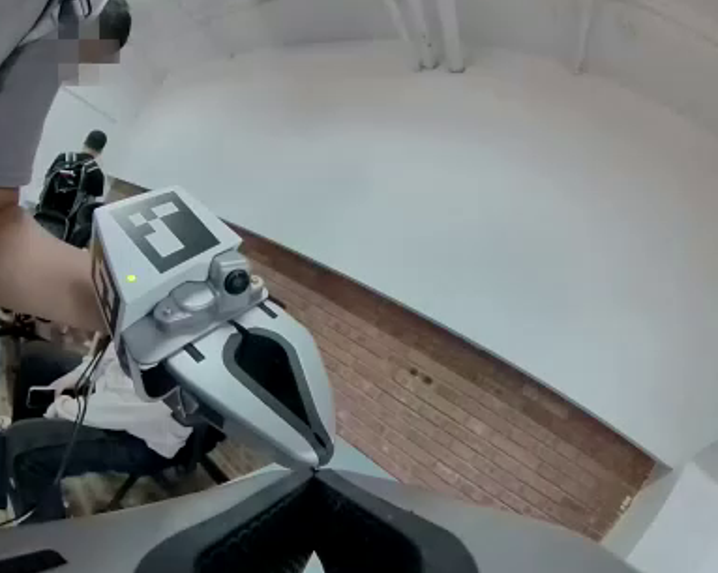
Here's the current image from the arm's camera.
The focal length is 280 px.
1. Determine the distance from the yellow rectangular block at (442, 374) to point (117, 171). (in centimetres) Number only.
no yellow rectangular block in this image
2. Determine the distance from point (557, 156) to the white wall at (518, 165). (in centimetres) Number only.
18.0
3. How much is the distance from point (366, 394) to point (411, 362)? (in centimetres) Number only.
24.2
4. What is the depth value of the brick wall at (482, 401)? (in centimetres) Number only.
104.0
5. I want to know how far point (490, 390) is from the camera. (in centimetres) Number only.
104.5
